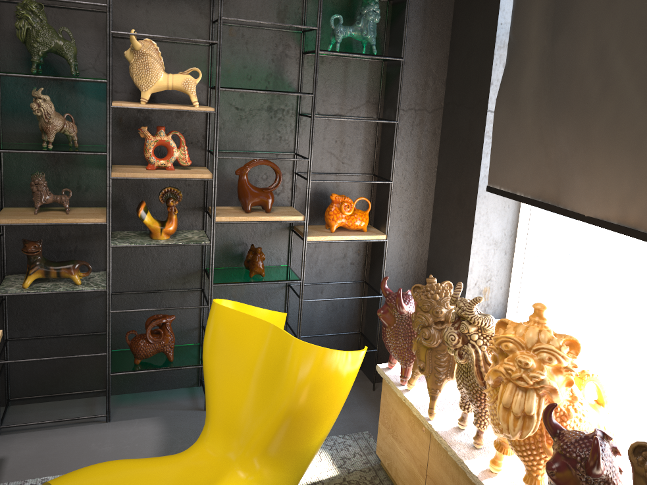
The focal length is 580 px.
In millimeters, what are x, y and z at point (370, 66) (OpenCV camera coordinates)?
(275, -1020, 3302)

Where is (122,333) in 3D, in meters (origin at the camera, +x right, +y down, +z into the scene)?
(-1.10, 0.50, 3.26)

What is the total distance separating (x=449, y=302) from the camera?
7.41 feet

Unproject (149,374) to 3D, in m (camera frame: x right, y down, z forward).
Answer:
(-0.98, 0.74, 3.37)

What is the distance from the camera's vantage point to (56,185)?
294 centimetres

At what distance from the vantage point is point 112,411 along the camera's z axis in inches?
125

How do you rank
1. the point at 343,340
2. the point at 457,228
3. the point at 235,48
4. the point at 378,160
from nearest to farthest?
the point at 235,48
the point at 457,228
the point at 378,160
the point at 343,340

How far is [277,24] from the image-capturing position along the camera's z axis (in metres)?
2.81

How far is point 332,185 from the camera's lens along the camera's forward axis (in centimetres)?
342

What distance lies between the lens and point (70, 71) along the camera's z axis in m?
2.81

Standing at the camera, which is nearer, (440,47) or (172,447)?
(172,447)

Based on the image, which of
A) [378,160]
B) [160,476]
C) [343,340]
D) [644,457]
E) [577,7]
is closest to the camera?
[644,457]

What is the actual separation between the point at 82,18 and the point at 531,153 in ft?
7.32

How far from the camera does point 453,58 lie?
10.5ft

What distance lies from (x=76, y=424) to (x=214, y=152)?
1554mm

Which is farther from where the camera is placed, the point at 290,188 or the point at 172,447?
the point at 290,188

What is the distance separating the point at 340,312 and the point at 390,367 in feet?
3.31

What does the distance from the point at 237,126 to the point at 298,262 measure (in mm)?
885

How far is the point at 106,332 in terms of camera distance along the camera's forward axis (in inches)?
116

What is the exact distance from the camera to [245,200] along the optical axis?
308 cm

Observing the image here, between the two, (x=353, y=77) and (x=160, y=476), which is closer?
(x=160, y=476)

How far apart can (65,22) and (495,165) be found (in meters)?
2.22

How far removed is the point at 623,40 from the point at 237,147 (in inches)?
76.1
